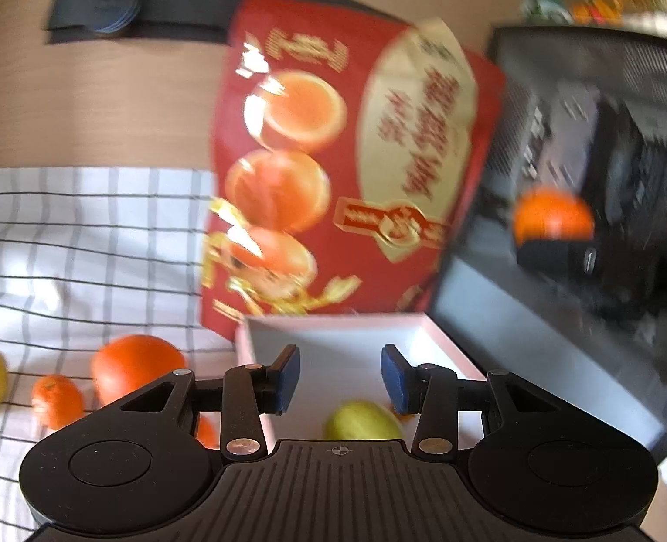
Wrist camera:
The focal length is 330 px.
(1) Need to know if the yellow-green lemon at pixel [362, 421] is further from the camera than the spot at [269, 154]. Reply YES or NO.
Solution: NO
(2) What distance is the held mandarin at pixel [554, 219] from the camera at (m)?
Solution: ~0.113 metres
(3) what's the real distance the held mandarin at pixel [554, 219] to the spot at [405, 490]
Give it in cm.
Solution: ~12.0 centimetres
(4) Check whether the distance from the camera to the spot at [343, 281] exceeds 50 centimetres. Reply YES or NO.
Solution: NO
